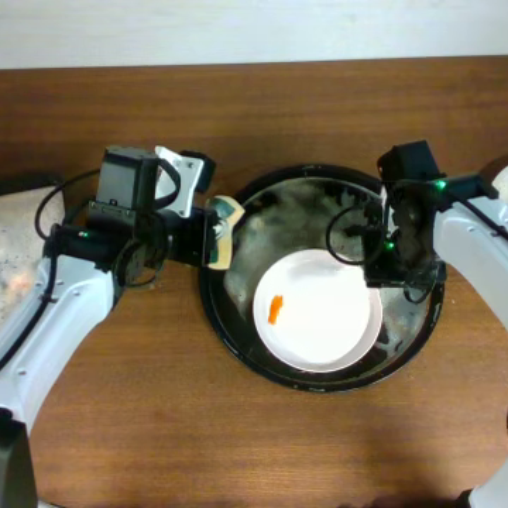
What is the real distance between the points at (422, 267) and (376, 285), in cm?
7.5
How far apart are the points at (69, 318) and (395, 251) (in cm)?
40.0
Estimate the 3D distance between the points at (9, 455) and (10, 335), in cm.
11.0
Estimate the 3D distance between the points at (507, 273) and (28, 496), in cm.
41.1
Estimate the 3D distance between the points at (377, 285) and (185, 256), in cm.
25.0
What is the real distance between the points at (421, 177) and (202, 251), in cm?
25.7
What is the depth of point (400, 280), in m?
0.80
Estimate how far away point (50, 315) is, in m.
0.52
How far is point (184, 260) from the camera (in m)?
0.76
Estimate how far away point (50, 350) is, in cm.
50.2
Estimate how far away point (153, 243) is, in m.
0.70
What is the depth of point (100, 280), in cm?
56.8
